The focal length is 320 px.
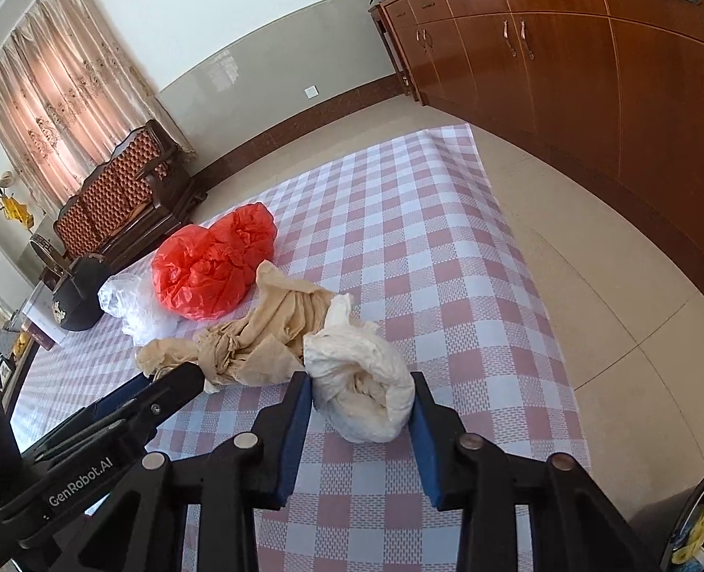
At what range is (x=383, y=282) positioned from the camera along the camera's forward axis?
18.0 centimetres

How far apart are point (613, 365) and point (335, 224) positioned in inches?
23.25

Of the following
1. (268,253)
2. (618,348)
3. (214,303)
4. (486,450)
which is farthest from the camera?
(618,348)

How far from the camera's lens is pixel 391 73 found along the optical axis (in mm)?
2071

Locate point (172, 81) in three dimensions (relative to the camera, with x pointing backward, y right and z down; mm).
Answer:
(-1786, -1399, -1607)

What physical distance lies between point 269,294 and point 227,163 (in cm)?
261.3

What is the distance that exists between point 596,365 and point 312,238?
0.58 metres

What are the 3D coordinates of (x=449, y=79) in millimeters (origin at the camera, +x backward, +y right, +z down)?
(-1258, 472, -1016)

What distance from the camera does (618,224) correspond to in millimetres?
630

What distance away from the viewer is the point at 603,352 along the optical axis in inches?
18.52

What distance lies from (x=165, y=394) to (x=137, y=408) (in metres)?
0.02

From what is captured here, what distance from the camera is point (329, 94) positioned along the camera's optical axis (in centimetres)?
213.7

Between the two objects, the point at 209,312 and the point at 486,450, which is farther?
the point at 209,312

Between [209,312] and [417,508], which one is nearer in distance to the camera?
[417,508]

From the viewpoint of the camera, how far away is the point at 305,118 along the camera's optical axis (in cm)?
223.3

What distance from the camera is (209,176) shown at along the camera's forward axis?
2379 mm

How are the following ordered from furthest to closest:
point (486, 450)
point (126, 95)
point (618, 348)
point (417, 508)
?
point (126, 95) → point (618, 348) → point (417, 508) → point (486, 450)

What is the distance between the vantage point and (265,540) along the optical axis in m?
0.10

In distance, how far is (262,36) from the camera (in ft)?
5.63

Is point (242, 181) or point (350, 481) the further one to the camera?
point (242, 181)

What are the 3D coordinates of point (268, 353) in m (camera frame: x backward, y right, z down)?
(-0.126, -0.035, 0.028)

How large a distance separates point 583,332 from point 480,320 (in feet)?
1.87

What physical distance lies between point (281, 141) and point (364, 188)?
7.846 ft
